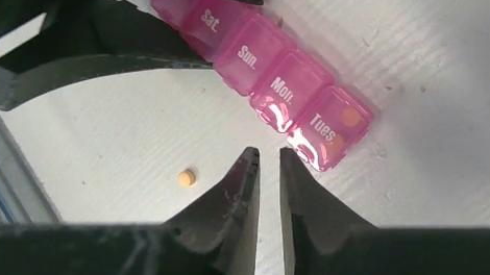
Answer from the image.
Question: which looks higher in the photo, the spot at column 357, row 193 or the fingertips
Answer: the fingertips

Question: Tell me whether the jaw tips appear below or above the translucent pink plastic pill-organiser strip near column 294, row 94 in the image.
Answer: below

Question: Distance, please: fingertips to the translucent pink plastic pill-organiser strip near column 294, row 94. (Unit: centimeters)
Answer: 6.3

